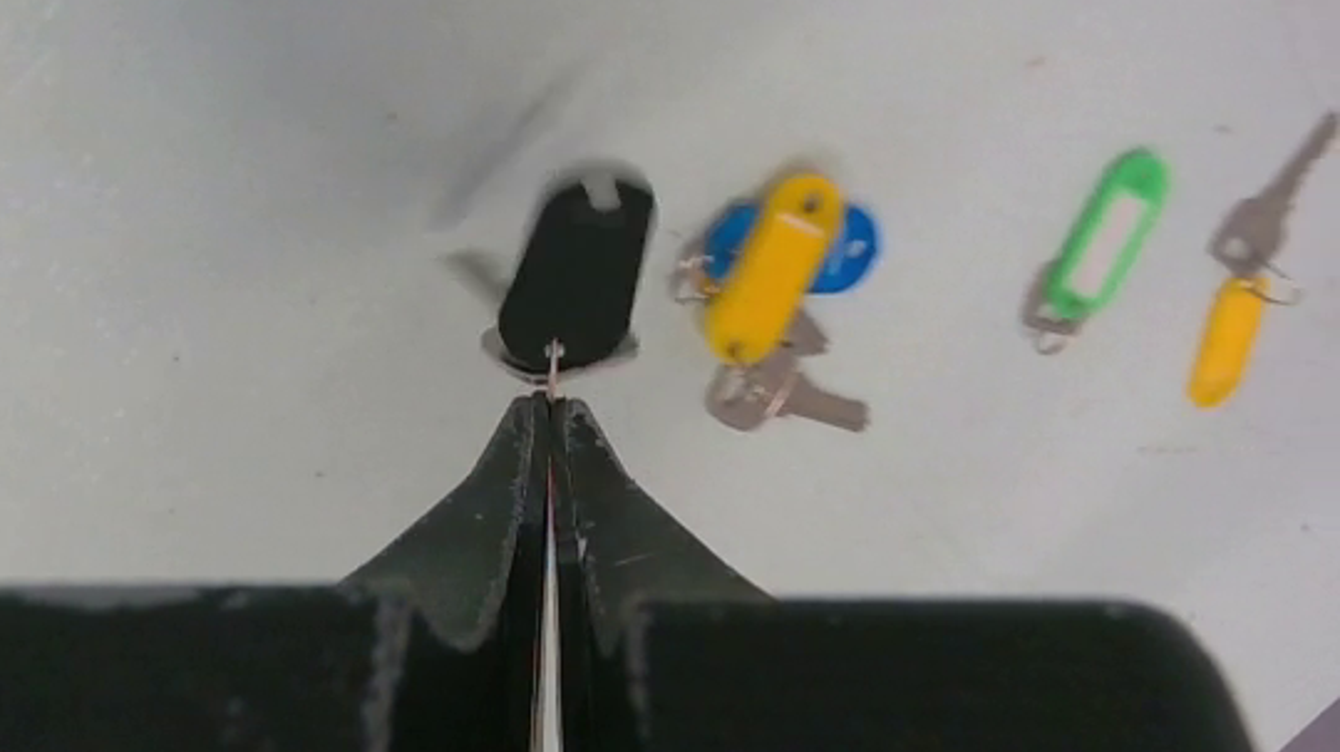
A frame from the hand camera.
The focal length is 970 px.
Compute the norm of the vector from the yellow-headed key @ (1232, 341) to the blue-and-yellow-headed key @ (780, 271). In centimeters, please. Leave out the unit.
18.2
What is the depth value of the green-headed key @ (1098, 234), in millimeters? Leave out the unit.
264
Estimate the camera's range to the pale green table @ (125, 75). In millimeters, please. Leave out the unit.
169
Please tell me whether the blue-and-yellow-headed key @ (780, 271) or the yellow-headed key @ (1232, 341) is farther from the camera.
yellow-headed key
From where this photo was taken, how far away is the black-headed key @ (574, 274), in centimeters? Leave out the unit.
21.5
